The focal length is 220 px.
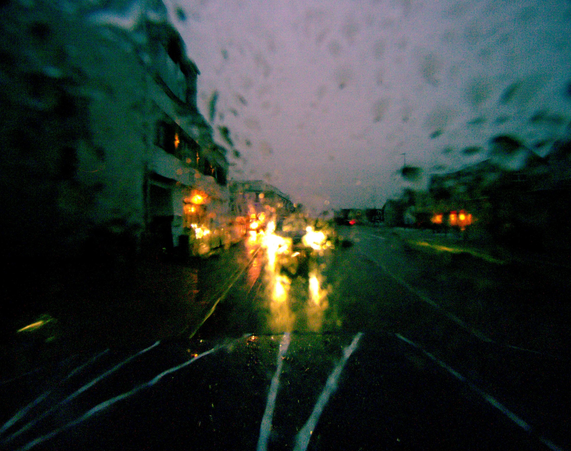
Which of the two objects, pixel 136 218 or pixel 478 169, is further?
pixel 478 169

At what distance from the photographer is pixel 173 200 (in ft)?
34.4

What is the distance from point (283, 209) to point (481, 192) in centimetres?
4993

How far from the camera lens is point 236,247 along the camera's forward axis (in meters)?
13.6

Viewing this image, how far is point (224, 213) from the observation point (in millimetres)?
20350

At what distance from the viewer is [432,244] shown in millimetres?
11690

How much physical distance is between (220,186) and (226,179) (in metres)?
2.80

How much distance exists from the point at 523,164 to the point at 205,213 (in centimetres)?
4510

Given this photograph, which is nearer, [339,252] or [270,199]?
[339,252]

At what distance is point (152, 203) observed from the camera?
33.4ft

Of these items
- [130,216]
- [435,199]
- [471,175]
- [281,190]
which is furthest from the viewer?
[281,190]

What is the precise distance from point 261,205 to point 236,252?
47.7 m

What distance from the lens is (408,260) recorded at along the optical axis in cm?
830

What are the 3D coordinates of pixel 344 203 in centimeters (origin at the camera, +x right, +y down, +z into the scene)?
(363, -134, 1314)

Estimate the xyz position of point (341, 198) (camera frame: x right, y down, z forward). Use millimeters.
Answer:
(3438, -1626, 13101)

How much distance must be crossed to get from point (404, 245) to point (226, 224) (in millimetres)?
15366

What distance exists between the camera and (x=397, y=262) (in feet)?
26.3

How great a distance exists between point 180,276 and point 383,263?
692cm

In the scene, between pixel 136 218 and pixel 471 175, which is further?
pixel 471 175

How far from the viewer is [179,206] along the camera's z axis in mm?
11080

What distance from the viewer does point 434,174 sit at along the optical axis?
49971 mm

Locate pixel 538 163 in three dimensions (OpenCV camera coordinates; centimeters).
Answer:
(3741, -915, 3144)

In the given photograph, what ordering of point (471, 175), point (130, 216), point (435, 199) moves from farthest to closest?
point (435, 199) > point (471, 175) > point (130, 216)
